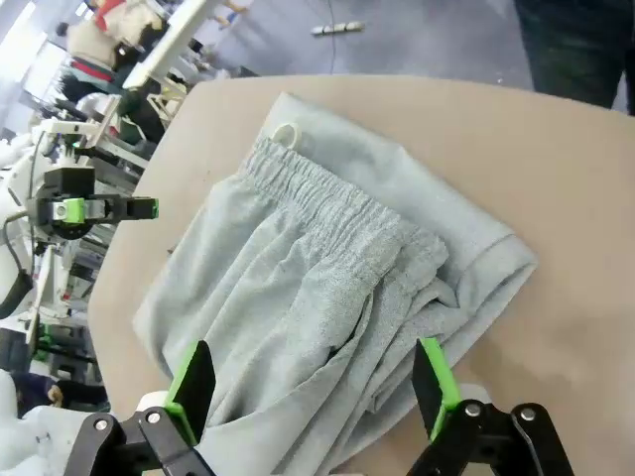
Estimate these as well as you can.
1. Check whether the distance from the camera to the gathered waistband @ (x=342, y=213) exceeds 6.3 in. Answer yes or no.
Yes.
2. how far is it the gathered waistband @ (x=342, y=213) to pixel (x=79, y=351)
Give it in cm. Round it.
roughly 390 cm
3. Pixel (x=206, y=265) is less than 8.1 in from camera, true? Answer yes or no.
No.
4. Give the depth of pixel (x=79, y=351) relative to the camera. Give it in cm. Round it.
Roughly 306 cm from the viewpoint.
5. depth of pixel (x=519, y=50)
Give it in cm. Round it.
Maybe 116 cm.
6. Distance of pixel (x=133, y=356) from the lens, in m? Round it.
Somewhere near 0.49 m.
